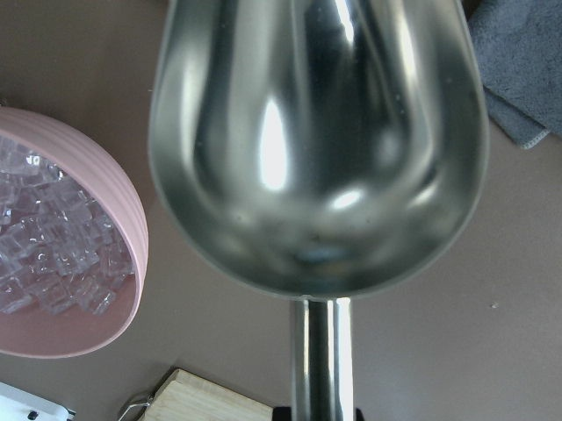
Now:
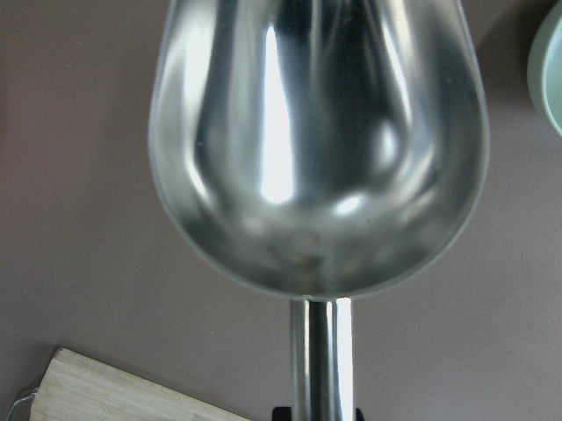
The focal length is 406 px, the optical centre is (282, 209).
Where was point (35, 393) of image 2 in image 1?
[150, 402]
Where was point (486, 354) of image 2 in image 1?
out of view
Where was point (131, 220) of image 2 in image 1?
hidden
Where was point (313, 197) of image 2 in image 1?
moved
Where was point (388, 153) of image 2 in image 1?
moved
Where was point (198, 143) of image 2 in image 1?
moved
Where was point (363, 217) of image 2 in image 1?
moved
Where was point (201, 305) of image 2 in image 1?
hidden
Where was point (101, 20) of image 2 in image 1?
hidden
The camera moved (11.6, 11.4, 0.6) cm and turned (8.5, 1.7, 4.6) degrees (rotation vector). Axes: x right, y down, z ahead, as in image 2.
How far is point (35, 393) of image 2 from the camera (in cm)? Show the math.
Same point in image 1: (150, 402)
Lens distortion: small
Corrected for the turn = (150, 402) rotated by (-8.5, -1.7, -4.6) degrees = (144, 497)
Parallax in x = 144 − 35 = 109 px
Pixels from centre = 144 − 282 = -138 px
Depth = (focal length × move right − pixels from centre × move ahead) ÷ parallax = (406 × 11.6 − (-138) × 0.6) ÷ 109 = (4709.6 − (-82.8)) ÷ 109 = 4792.4 ÷ 109 = 44.0 cm
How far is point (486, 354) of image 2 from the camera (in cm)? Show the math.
Same point in image 1: out of view, so can't triangulate
Depth by eye ≈ 43.1 cm
